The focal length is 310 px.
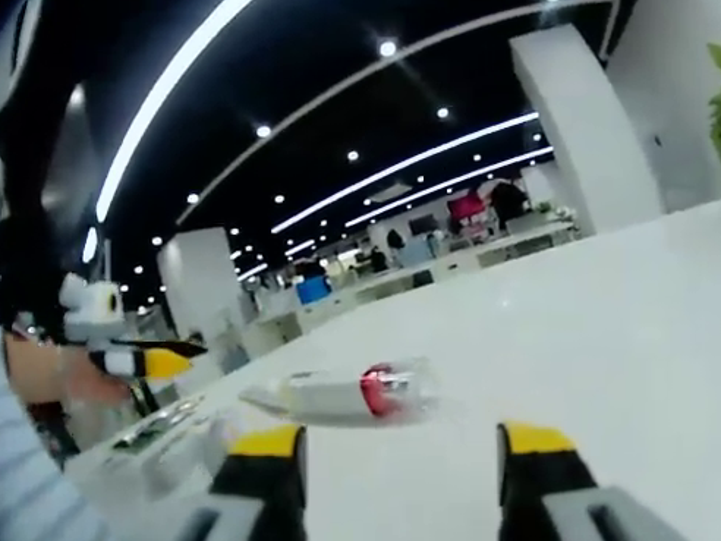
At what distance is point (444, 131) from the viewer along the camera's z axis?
429.5cm

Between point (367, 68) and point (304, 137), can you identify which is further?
point (304, 137)

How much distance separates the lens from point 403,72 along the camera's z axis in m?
2.775

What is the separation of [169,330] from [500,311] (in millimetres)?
5451

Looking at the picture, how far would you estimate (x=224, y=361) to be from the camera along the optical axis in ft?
13.123

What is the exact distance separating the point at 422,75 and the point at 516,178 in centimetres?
313.5

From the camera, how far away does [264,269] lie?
5.799 meters

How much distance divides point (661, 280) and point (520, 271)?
433mm

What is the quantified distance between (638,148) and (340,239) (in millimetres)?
4925

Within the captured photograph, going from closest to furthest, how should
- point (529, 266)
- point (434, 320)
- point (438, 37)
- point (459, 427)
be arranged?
point (459, 427) < point (434, 320) < point (529, 266) < point (438, 37)

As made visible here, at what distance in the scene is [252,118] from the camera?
2.914 m

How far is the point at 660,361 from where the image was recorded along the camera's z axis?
12.2 centimetres

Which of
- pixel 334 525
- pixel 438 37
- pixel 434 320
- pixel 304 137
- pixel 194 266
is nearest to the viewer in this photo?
pixel 334 525

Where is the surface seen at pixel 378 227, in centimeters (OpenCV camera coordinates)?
(31.7, -75.8, 542.0)

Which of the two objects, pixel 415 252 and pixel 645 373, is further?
pixel 415 252

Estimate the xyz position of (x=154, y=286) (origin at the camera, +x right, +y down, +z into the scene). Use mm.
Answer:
(-3860, 217, 4772)

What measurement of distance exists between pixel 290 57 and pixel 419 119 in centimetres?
218.2

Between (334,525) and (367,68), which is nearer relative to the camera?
(334,525)

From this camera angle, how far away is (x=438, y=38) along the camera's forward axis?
2.081m

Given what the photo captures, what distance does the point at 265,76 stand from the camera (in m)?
2.364

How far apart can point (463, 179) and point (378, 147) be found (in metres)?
1.878

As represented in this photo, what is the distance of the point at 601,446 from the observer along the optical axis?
0.315 feet

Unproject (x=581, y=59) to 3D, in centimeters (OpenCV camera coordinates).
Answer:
(181.9, -194.4, 168.2)
